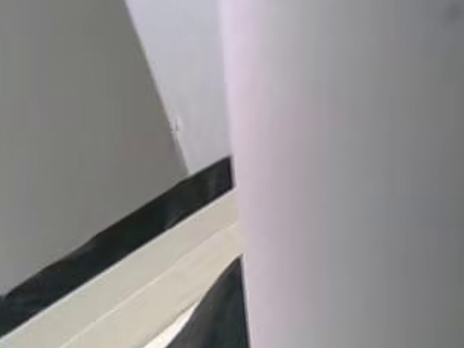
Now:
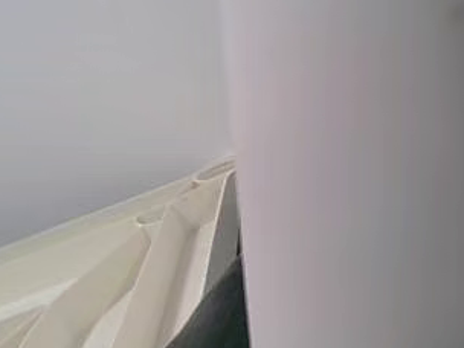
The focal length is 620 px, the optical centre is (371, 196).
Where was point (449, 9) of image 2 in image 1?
moved
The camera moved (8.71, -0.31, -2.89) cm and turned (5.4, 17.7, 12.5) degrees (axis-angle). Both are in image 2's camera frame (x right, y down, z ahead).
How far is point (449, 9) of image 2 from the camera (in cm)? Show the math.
Same point in image 1: it moved, so can't triangulate
Depth ~ 4.5 cm
